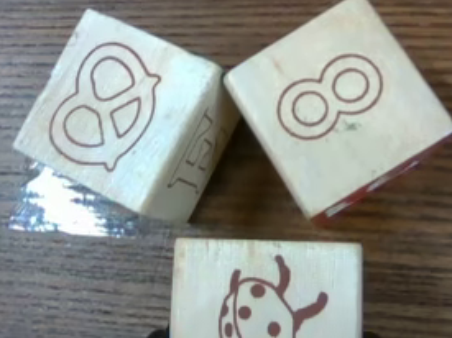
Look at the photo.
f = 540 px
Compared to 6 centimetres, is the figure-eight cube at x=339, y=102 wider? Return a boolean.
False

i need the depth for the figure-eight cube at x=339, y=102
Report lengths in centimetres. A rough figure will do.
Depth: 9 centimetres.

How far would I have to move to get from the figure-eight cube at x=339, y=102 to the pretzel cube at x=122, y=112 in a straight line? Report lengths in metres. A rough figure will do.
0.04 metres

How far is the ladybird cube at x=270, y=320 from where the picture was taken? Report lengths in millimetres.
It's 83 millimetres away.

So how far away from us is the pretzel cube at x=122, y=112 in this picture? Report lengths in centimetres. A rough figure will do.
The pretzel cube at x=122, y=112 sits about 10 centimetres away.

